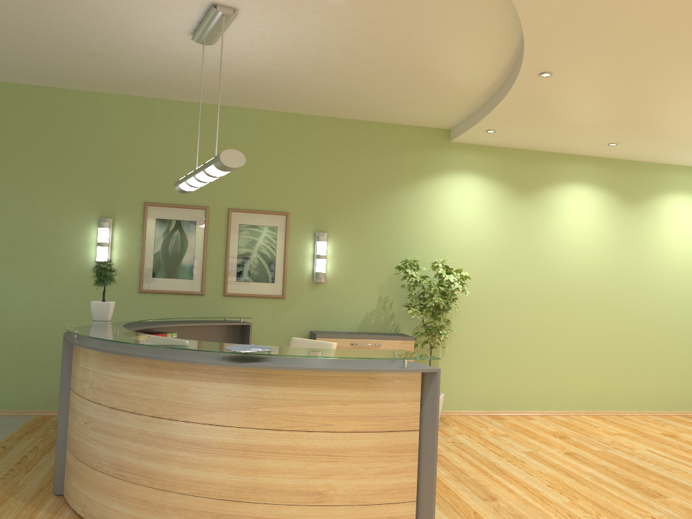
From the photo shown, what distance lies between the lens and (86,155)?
650cm

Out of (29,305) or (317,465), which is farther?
(29,305)

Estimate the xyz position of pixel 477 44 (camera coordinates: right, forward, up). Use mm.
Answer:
(1060, 4833, 1730)

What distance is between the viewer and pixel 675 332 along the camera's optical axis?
315 inches

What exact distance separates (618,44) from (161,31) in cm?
352

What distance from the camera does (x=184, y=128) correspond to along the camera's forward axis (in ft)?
22.1

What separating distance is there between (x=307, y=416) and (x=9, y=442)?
3516mm

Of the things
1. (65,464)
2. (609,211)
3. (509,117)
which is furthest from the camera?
(609,211)

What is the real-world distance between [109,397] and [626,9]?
4.00 metres

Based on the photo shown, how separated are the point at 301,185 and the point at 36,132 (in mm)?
2888

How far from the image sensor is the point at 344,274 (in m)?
7.06

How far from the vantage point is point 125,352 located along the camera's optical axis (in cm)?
340

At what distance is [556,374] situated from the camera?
761cm

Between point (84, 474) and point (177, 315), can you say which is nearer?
point (84, 474)

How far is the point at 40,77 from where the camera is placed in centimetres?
615

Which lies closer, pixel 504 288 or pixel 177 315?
pixel 177 315

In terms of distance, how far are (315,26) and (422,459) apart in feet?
10.7

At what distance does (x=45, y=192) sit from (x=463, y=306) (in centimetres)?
493

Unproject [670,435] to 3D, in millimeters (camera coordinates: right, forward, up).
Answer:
(3656, 6747, -1982)

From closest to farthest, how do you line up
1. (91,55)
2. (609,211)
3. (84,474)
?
(84,474) < (91,55) < (609,211)

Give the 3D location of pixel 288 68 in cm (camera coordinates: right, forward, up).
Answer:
(-54, 556, 177)

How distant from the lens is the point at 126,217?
6.56m

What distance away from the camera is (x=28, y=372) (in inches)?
248
